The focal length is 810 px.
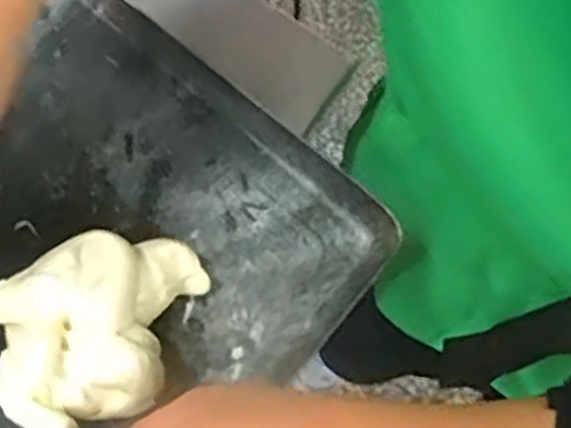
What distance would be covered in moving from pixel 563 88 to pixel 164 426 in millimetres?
215

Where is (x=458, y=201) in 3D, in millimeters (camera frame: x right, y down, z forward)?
(95, -8, 471)

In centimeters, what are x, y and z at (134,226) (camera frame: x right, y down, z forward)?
(-8.5, 0.7, 45.4)

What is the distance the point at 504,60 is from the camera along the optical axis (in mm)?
310

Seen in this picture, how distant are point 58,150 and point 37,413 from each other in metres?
0.152

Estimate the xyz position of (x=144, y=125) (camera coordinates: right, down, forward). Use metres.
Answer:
(-0.084, -0.053, 0.475)

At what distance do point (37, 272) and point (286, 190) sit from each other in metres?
0.153

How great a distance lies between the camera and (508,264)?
460mm

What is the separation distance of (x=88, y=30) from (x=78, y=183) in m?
0.099

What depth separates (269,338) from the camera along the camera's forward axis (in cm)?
44.4

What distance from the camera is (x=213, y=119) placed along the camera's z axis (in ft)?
1.576

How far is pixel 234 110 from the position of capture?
19.04 inches

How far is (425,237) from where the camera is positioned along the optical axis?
20.03 inches

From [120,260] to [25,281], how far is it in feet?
0.156

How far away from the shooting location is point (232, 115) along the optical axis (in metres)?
0.483

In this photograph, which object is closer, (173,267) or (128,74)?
(173,267)

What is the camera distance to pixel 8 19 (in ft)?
1.066

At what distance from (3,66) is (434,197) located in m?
0.263

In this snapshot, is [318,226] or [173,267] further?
[318,226]

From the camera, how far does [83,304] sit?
39.5 centimetres
